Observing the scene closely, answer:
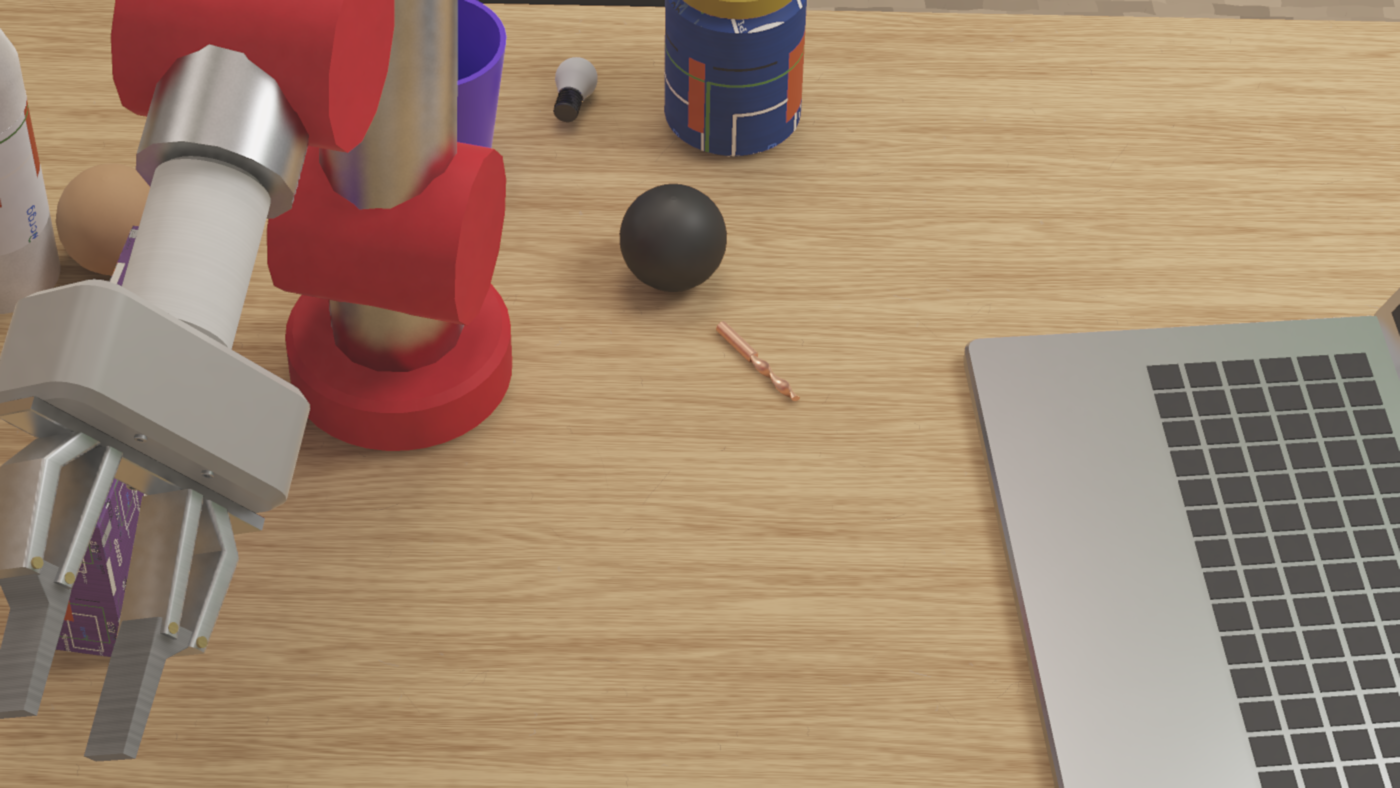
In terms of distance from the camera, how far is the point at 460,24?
1546 millimetres

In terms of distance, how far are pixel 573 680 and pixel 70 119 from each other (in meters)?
0.472

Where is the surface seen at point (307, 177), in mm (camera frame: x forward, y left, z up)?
(1353, 181, 100)

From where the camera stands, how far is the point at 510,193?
1.555m

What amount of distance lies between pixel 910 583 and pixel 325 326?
0.313 m

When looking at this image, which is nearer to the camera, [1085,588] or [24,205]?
[1085,588]

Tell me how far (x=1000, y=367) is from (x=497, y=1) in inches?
65.22

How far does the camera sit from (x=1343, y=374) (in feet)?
4.775

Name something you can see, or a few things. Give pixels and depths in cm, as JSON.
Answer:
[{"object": "laptop", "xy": [1204, 547], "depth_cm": 137.8}]

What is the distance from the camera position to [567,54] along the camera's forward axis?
163.3 centimetres

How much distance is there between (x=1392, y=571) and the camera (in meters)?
1.369

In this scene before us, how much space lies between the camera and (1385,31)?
1656mm

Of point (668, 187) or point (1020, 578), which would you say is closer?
point (1020, 578)

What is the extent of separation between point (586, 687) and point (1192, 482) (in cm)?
31.0

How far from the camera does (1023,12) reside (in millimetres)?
3074

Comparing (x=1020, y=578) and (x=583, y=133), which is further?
(x=583, y=133)

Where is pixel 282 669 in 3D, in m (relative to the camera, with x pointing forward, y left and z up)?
(1.337, 0.190, -0.125)

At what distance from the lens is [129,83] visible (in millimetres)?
1175
